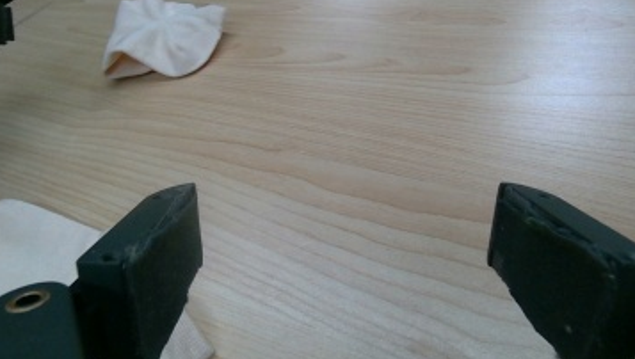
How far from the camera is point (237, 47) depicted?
30.9cm

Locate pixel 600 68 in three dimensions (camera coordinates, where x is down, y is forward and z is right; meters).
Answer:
(-0.064, 0.222, 0.162)

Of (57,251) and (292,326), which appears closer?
(292,326)

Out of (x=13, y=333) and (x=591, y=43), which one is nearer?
(x=13, y=333)

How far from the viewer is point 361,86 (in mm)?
249

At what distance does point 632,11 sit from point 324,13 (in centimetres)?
21.0

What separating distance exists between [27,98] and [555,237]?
384 millimetres

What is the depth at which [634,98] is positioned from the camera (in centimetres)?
20.3

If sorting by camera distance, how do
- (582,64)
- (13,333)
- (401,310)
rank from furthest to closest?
(582,64) > (401,310) > (13,333)

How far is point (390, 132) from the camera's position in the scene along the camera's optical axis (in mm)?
219

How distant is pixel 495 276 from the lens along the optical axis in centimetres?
15.6

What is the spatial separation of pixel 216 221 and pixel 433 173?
0.373ft

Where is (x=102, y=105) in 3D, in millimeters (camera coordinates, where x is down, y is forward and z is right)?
(-56, 290, -163)

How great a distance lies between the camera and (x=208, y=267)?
18.3 cm

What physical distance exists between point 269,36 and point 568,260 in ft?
0.940

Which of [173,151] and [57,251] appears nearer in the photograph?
[57,251]

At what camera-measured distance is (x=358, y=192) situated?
0.642ft

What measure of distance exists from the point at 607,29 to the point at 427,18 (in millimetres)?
112

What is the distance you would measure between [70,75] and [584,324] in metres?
0.387

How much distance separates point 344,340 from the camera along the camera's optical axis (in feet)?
0.495

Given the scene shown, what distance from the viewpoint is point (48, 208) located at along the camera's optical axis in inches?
8.99

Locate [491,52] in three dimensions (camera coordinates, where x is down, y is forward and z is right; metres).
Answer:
(-0.082, 0.249, 0.112)

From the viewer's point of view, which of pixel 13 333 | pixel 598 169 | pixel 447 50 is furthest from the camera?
pixel 447 50
